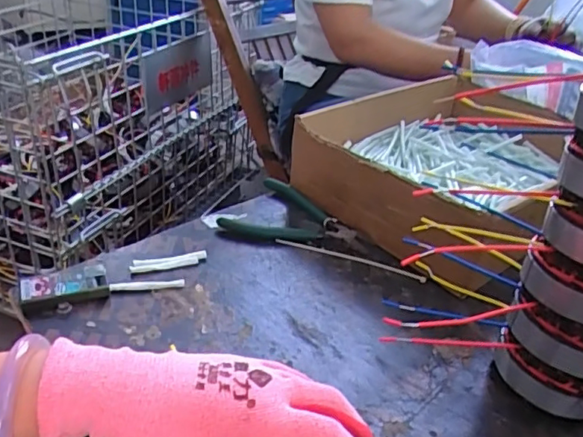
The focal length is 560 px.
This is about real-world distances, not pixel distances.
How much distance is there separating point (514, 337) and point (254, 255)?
0.241 meters

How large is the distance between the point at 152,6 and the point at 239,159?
1.896 ft

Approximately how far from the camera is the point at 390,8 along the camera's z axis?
96.5 centimetres

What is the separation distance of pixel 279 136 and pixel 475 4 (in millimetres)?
474

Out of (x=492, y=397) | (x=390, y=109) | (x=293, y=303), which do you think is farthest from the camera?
(x=390, y=109)

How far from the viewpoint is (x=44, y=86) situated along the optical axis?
844 millimetres

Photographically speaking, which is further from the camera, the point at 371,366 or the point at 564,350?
the point at 371,366

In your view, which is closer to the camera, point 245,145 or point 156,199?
point 156,199

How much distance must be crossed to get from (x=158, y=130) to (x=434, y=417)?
95.1cm

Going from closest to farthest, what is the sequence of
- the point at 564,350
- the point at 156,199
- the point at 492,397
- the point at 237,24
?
the point at 564,350 → the point at 492,397 → the point at 156,199 → the point at 237,24

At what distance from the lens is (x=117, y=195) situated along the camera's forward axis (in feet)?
3.596

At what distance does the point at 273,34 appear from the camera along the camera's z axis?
1.317m

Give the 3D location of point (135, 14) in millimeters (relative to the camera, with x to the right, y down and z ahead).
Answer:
(-439, -574, 1578)

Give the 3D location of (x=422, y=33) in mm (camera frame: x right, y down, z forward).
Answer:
(248, -352, 1066)

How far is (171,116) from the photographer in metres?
1.260

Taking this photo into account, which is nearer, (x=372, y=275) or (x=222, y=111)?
(x=372, y=275)

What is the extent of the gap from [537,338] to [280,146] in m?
0.838

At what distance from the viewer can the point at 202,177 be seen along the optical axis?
55.63 inches

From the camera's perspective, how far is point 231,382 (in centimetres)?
28.5

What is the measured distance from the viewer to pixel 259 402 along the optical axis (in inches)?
11.08

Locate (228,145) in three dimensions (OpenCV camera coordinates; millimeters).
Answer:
(-168, -193, 1485)

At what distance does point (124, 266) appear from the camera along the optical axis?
49.7 centimetres

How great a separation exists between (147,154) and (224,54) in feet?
1.037
